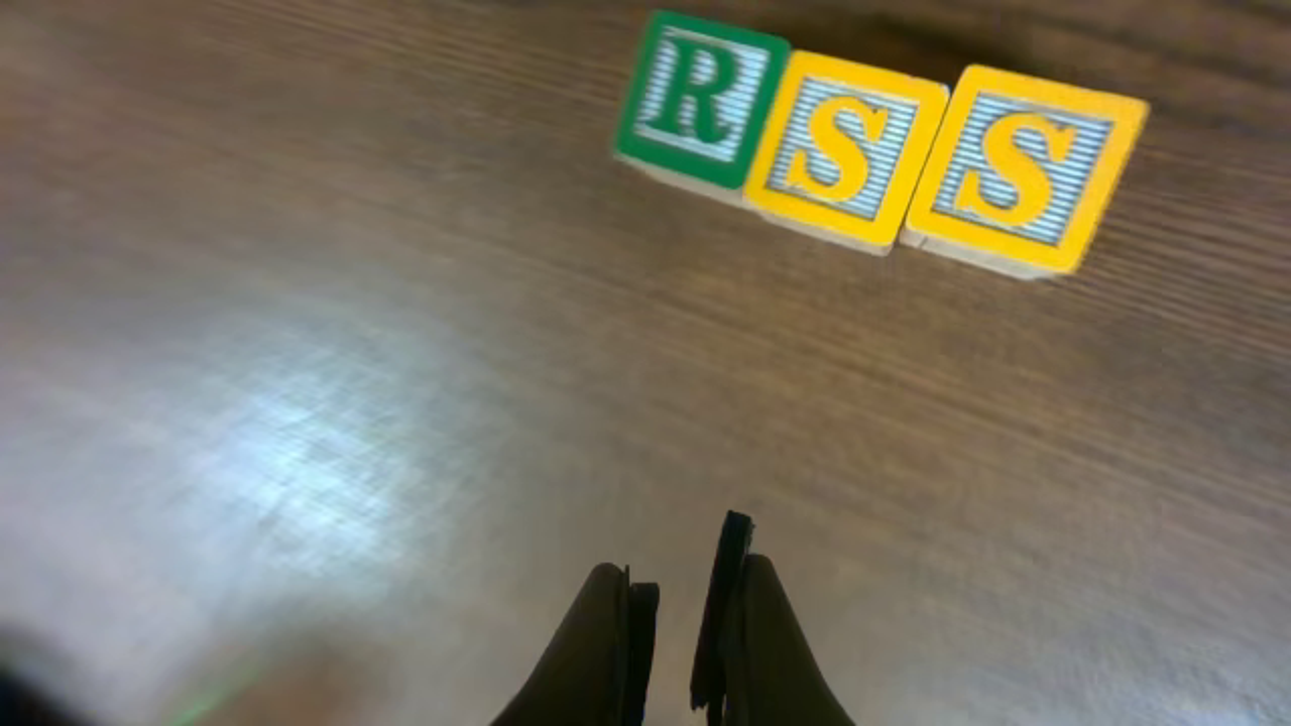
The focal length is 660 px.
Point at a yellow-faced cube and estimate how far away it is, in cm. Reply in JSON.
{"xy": [850, 134], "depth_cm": 12.4}
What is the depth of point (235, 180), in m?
0.215
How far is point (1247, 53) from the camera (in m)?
0.127
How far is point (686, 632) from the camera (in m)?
0.177
